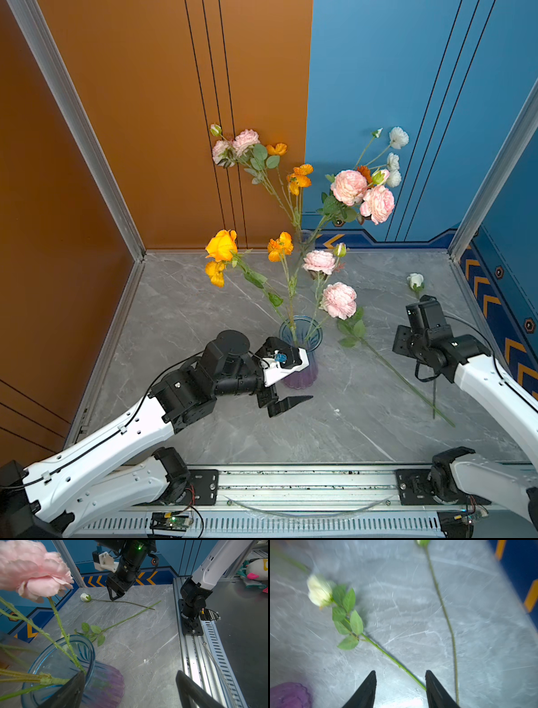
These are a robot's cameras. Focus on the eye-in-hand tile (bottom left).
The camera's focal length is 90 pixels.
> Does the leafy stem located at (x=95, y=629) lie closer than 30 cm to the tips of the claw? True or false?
False
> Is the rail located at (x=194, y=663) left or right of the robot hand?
Right
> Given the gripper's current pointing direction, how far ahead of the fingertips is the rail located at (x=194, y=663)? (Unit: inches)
About 6.1 in
